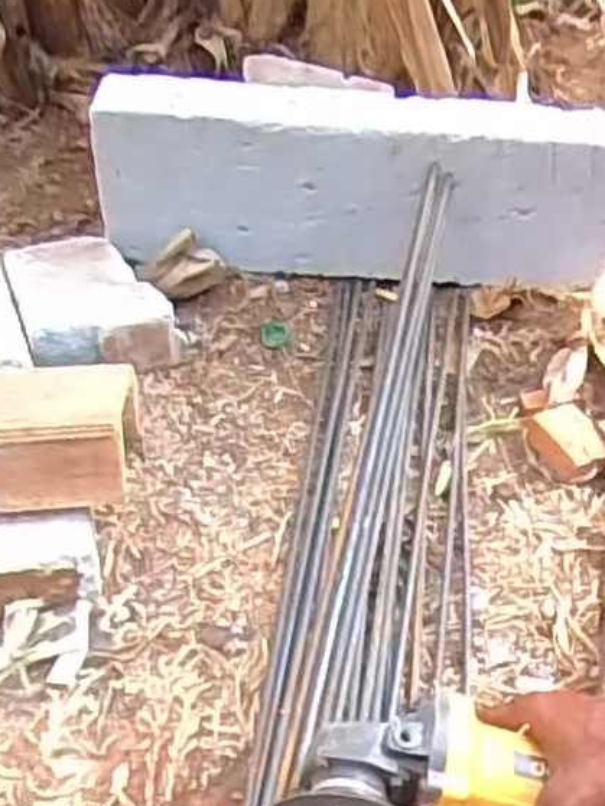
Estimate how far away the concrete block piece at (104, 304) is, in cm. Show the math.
Opposite edges: (16, 304), (172, 304)
Physical size ≈ 18.0 cm
Size in pixels = 172 - 16 = 156 px
Focal length ≈ 950 px
Distance = focal length × physical size / size in pixels = 950 × 18.0 / 156 = 109.6 cm
